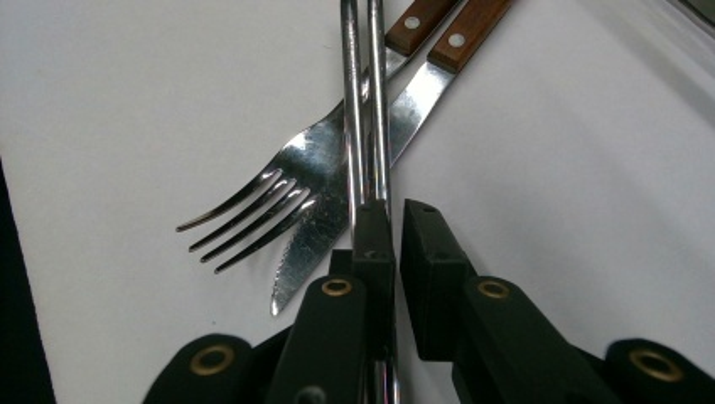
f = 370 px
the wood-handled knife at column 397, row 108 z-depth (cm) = 13.1
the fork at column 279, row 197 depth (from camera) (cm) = 12.8
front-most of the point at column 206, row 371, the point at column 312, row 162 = point at column 206, row 371
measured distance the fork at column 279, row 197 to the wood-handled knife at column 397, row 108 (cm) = 5.2
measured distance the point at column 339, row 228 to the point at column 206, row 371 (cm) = 7.1
